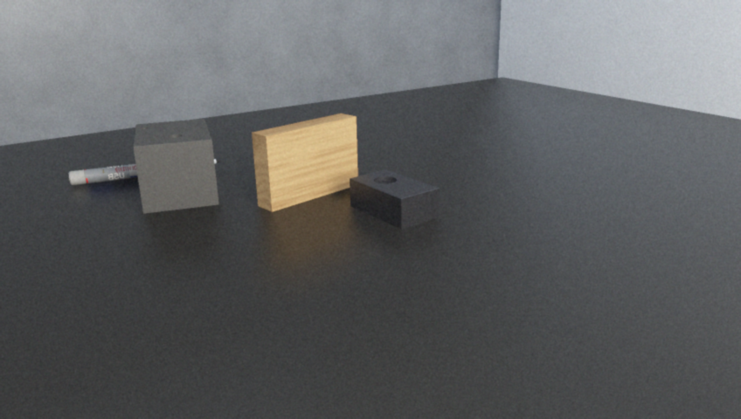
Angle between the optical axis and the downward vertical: 70°
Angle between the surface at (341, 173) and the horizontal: 90°
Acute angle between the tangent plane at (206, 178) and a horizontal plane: 90°
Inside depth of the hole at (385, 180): 4 mm
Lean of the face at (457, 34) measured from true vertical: 0°
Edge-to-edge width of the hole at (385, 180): 20 mm
